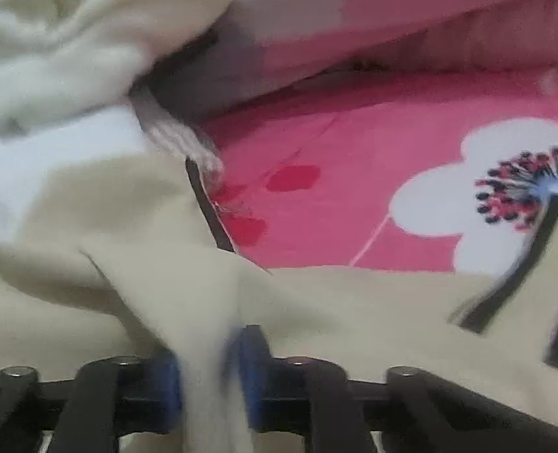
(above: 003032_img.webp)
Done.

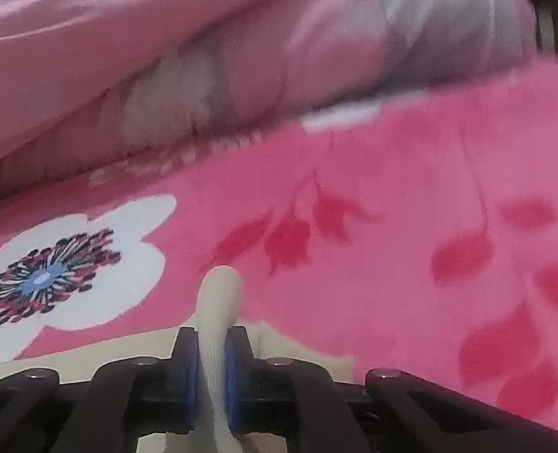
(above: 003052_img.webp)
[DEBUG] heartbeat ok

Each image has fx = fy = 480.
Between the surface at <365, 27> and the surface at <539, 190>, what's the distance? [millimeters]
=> 296
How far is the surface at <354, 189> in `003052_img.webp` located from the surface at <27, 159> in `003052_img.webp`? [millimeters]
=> 392
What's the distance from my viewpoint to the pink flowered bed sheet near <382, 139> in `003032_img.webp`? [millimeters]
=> 477
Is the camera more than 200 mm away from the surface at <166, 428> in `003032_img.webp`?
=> no
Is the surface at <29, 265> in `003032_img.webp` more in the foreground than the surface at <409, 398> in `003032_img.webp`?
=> no
